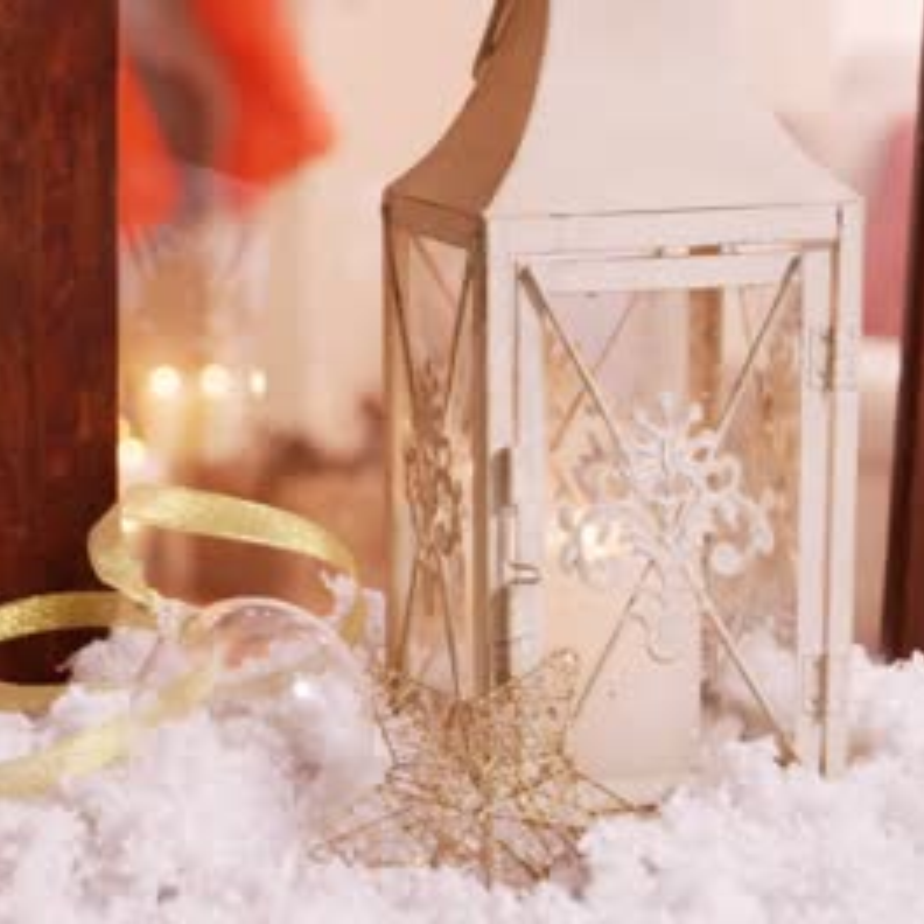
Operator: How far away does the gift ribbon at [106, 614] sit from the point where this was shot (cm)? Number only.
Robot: 110.9
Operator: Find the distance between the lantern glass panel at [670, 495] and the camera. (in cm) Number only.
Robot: 103.4
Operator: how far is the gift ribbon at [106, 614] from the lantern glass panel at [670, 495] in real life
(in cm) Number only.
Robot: 19.6
